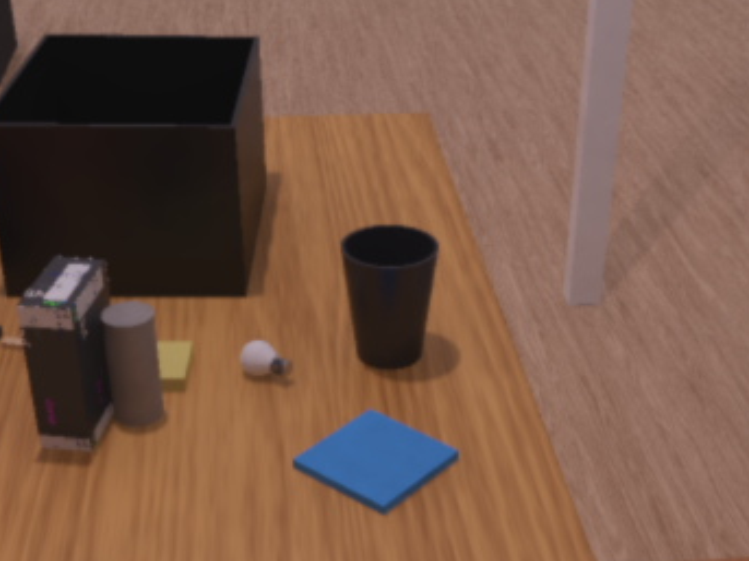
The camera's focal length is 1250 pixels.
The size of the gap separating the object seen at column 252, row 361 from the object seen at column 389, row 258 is 6.0 cm.
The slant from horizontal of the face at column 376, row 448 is 0 degrees.
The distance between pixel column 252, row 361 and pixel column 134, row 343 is 11.6 cm.
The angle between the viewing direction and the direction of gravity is 62 degrees.
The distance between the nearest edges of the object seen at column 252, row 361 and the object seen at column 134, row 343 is 7.3 cm.
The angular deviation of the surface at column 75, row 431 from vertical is 0 degrees.
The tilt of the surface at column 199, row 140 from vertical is 0 degrees.
